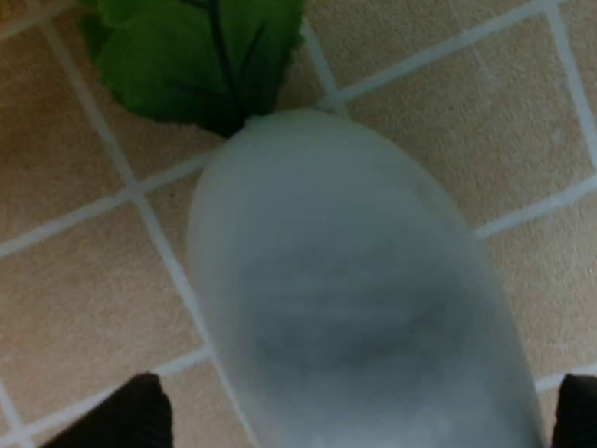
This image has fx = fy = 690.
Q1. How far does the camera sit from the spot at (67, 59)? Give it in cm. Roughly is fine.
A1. Looks like 15 cm.

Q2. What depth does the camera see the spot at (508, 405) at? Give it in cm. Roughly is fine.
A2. Somewhere near 12 cm.

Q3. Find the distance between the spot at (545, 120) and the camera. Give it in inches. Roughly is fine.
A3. About 6 in from the camera.

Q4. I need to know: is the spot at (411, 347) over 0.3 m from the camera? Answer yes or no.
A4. No.

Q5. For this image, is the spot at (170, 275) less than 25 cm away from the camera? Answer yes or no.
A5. Yes.

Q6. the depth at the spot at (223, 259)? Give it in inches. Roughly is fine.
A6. Somewhere near 5 in.

